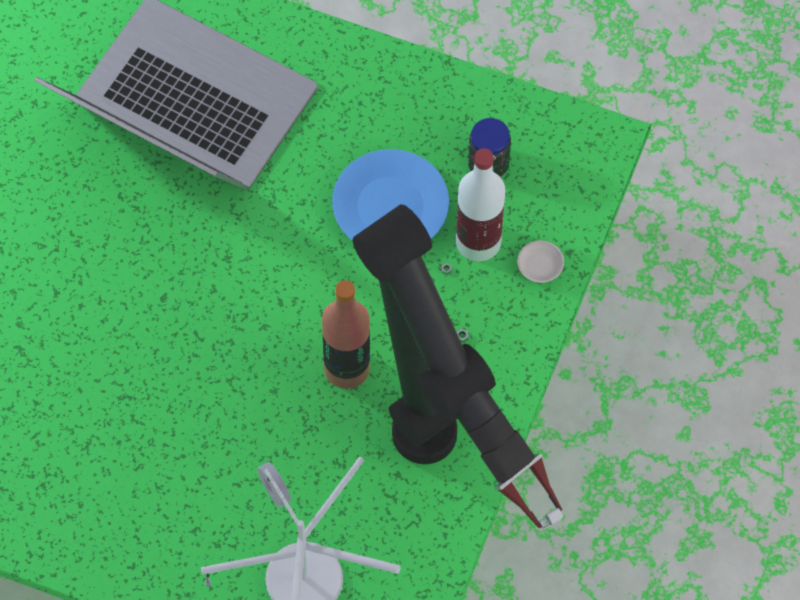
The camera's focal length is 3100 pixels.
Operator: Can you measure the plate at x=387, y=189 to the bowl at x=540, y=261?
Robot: 0.9ft
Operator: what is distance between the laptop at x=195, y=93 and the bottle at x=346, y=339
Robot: 2.1ft
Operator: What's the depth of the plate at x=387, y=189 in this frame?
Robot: 17.2ft
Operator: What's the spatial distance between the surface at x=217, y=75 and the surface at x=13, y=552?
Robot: 3.0ft
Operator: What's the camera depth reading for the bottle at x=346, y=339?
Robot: 16.1ft
